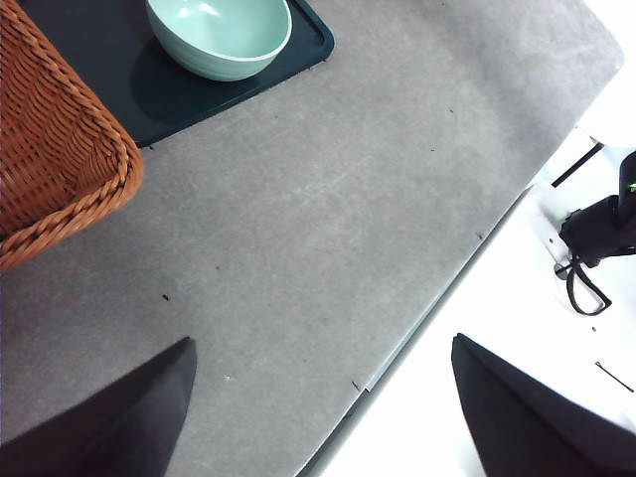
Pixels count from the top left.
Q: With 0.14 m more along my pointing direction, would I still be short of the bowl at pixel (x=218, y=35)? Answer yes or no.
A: Yes
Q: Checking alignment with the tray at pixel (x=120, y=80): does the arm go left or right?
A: Left
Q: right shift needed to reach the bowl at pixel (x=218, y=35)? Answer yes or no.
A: No
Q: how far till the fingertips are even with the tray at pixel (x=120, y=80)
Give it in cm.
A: 28.1 cm
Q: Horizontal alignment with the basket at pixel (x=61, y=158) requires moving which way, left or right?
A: Left
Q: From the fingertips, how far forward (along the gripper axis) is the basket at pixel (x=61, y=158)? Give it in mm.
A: 202 mm
